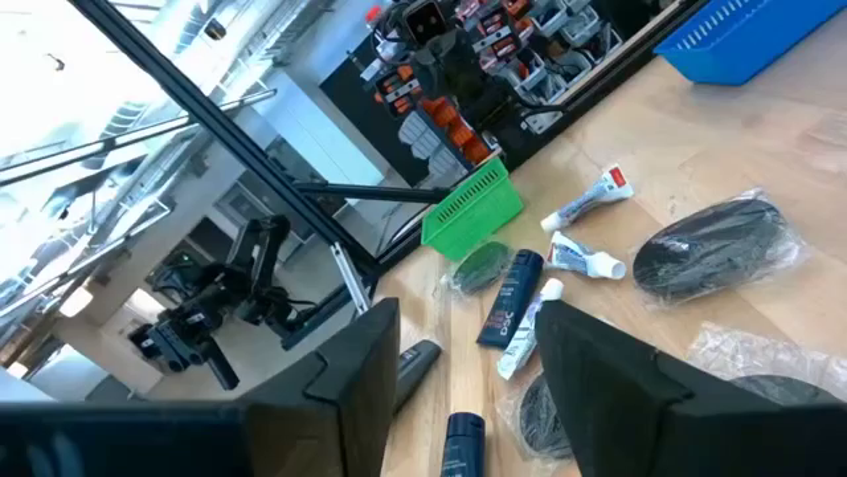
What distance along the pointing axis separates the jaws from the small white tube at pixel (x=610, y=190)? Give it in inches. Approximately 12.8 inches.
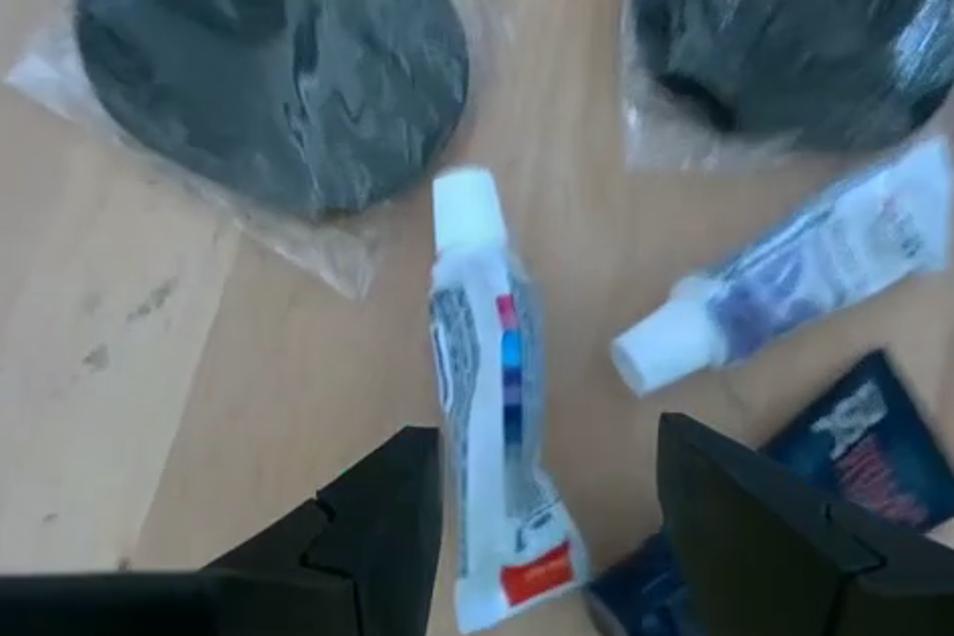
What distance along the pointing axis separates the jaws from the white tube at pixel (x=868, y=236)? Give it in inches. Approximately 2.4 inches.
